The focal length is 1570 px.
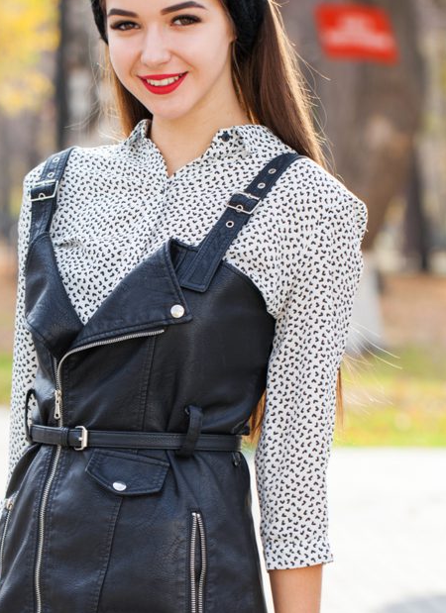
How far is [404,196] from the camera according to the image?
37710 millimetres

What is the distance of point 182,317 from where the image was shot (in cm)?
220

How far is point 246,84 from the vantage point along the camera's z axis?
2.49 meters

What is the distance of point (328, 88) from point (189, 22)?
15.9m

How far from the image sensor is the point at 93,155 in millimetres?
2528

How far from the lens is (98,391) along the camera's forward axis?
7.32ft

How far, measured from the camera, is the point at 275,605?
235 centimetres

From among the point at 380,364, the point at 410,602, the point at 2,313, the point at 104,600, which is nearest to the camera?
the point at 104,600

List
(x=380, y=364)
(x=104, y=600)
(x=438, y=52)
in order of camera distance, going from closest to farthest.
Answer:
(x=104, y=600) < (x=380, y=364) < (x=438, y=52)

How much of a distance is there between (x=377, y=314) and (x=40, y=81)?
34.2 ft

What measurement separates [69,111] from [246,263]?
2140cm

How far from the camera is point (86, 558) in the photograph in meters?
2.17

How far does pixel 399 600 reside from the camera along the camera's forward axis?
695cm

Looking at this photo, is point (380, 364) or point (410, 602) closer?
point (410, 602)

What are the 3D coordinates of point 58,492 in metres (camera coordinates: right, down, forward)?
(-0.23, 0.26, 2.22)

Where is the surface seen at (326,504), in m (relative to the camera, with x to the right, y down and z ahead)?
(0.15, 0.30, 2.35)

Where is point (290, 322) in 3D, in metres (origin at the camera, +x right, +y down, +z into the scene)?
(0.10, 0.02, 2.29)

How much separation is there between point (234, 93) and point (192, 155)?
0.41 feet

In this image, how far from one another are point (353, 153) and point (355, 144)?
0.10m

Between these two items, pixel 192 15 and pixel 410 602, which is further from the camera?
pixel 410 602

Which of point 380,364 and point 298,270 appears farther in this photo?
point 380,364

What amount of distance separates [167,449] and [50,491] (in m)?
0.18

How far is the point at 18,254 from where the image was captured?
252 centimetres
